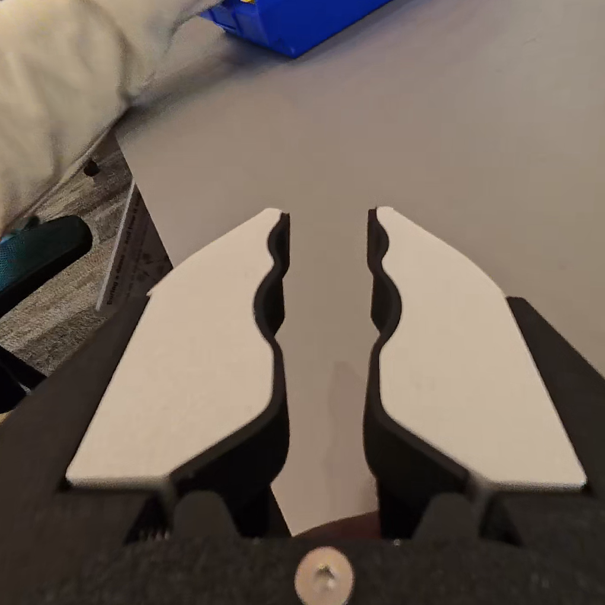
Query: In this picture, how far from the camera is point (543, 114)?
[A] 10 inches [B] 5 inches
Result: [A] 10 inches
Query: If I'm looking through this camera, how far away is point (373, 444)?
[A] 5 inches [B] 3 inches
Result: [B] 3 inches
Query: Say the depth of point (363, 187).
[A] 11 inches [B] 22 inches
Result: [A] 11 inches
